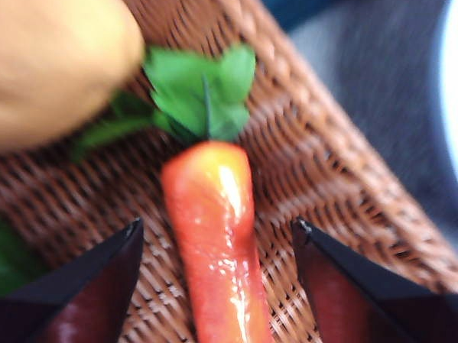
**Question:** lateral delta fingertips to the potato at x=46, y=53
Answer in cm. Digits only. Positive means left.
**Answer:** +5.8

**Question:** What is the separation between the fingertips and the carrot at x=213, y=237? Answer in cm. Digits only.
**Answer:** 1.1

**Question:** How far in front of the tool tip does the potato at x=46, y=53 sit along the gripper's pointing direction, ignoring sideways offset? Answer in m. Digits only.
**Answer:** 0.016

